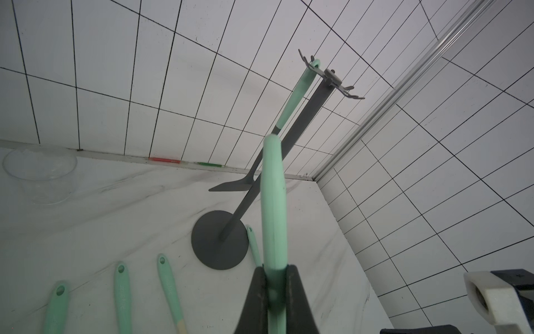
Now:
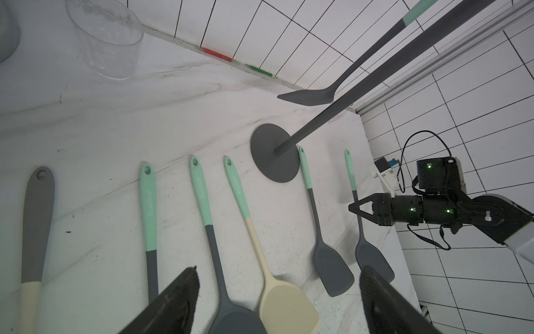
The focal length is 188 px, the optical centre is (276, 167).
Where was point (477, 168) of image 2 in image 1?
[422, 213]
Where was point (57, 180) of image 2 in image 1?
out of view
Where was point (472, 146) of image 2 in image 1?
[411, 193]
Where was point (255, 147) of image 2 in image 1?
[196, 237]
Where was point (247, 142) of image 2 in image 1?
[188, 234]
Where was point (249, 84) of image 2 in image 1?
[195, 179]
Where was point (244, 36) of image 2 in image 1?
[187, 143]
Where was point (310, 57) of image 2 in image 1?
[251, 146]
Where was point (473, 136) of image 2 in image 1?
[408, 184]
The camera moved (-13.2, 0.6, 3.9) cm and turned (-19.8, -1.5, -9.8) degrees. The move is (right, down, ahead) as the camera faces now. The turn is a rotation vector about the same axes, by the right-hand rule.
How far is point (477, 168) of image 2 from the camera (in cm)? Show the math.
Match in image 1: (422, 213)
Lens distortion: small
Without the rotation = (422, 213) rotated by (19.8, 1.5, 9.8) degrees = (419, 172)
Disparity in x = 419 − 477 = -58 px
Pixels from centre = 419 − 276 = 143 px
Depth = (focal length × move right − pixels from centre × move ahead) / disparity = (188 × (-13.2) − 143 × 3.9) / (-58) = (-2481.6 − 557.7) / (-58) = -3039.3 / (-58) = 52.4 cm
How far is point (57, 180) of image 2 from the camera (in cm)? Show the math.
Match in image 1: out of view, so can't triangulate
Estimated depth ≈ 21.7 cm
